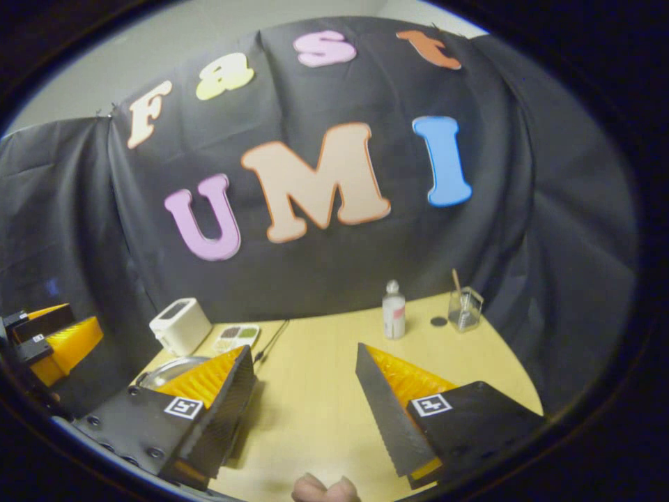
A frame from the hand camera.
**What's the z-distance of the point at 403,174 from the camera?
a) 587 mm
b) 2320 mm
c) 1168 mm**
a)

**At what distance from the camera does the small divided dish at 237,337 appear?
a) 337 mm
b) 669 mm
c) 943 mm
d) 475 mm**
b)

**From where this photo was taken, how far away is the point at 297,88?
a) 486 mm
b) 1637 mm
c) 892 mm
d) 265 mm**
a)

